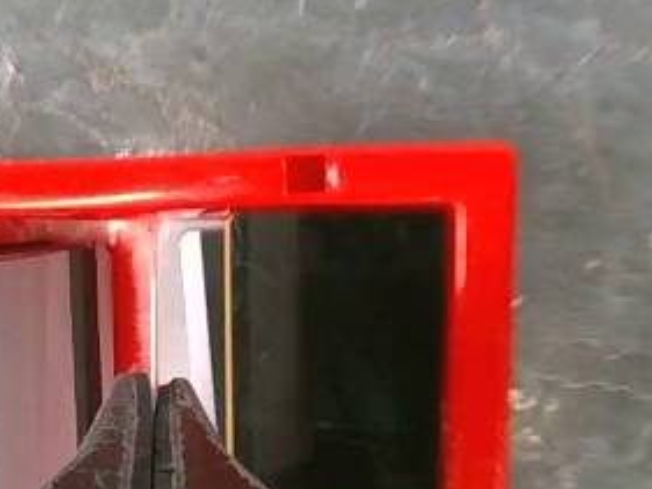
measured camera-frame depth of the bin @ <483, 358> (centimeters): 17
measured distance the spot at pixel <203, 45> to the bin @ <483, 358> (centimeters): 12
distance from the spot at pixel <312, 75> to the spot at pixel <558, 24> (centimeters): 6
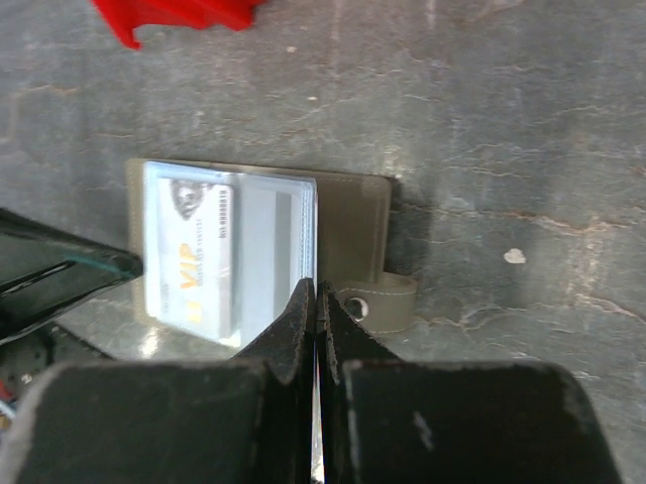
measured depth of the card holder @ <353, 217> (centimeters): 18
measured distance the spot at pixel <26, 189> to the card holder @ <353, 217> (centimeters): 28
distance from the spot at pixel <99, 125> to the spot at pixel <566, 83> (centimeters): 26
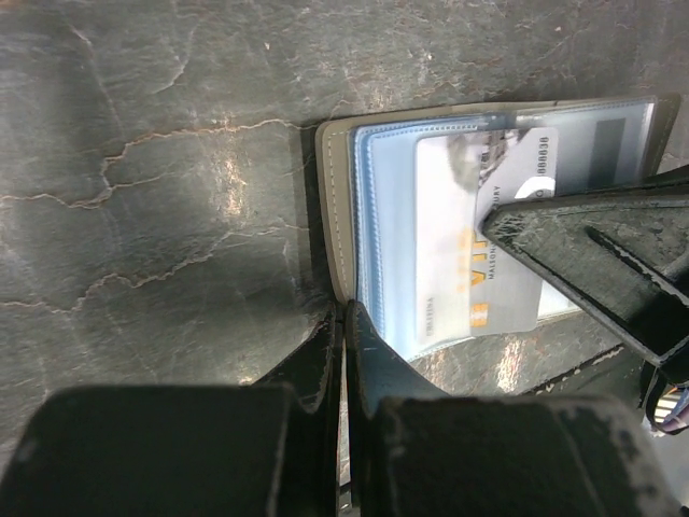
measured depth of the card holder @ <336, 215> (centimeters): 14
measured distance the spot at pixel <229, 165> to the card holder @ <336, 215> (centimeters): 4
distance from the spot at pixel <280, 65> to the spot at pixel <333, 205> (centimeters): 4
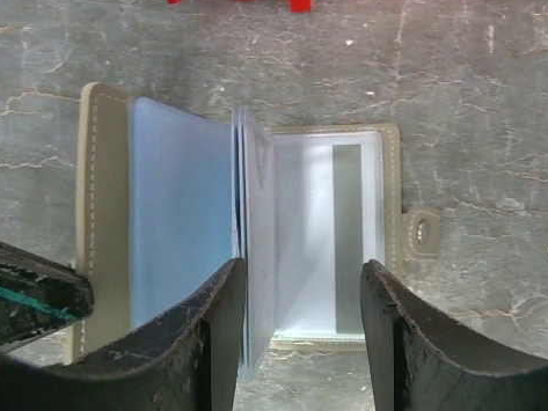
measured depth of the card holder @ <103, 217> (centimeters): 14
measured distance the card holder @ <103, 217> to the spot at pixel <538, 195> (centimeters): 18
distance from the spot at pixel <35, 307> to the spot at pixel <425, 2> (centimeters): 20
